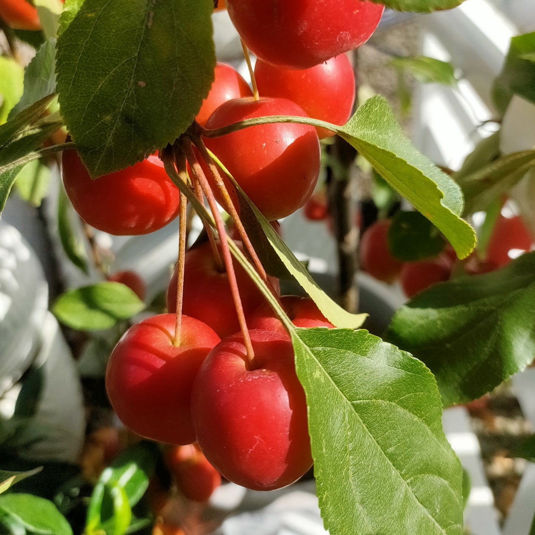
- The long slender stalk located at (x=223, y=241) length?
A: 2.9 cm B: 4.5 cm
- B: 4.5 cm
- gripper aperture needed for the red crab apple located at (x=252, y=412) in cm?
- 2.1 cm
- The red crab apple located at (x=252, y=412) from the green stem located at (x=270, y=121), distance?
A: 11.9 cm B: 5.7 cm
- B: 5.7 cm
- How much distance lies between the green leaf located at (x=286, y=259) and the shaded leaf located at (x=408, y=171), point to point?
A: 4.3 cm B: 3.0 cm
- B: 3.0 cm
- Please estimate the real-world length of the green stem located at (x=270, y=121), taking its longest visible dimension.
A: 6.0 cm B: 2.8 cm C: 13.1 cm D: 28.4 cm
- B: 2.8 cm
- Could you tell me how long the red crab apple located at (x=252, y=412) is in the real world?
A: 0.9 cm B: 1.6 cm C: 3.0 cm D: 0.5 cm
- C: 3.0 cm
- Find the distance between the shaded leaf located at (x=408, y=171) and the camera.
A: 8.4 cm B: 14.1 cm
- B: 14.1 cm
